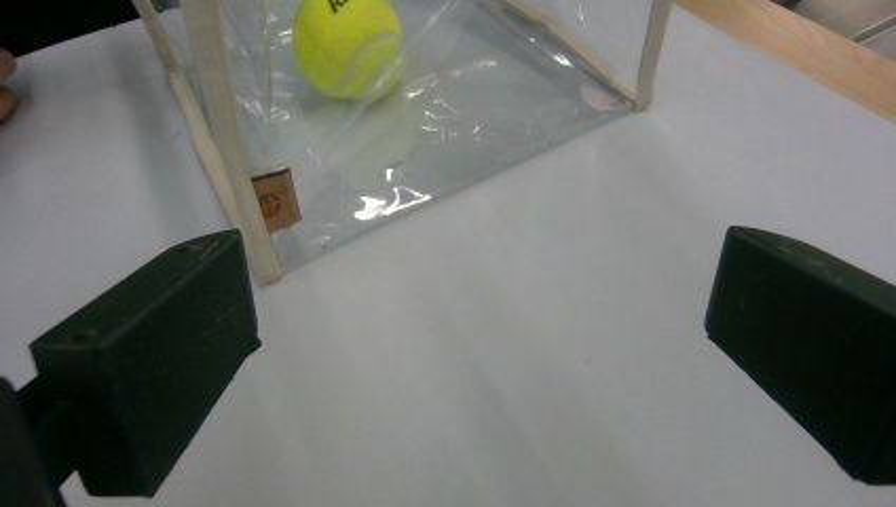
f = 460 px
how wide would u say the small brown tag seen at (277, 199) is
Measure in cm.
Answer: 1.6 cm.
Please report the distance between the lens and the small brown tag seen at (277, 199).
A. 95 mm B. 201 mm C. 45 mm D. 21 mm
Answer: B
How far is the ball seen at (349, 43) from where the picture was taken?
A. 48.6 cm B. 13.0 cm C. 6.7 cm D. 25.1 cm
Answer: D
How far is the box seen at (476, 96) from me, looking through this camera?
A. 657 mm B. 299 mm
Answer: B
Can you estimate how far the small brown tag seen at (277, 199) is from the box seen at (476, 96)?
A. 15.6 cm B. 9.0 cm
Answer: A
